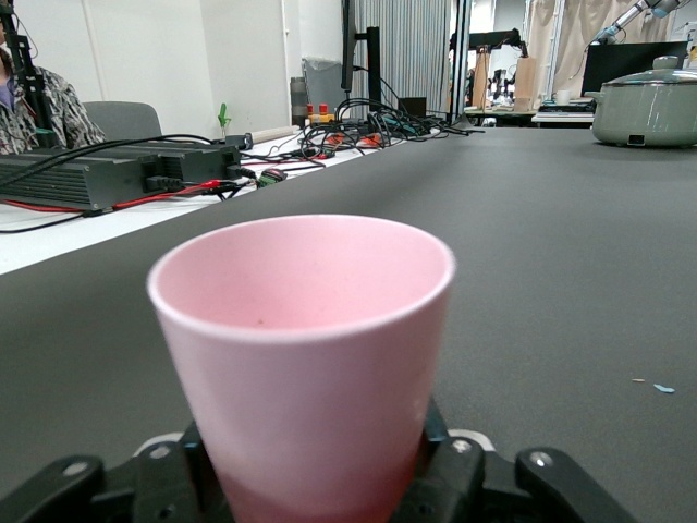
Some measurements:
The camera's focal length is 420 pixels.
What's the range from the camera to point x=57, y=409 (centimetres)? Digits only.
17.6
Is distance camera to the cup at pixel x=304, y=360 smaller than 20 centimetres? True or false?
true
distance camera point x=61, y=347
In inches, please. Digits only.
8.7
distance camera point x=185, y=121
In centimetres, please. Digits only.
257.3
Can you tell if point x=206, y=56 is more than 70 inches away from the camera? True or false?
true
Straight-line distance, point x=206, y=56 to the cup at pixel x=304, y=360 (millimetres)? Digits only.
3066
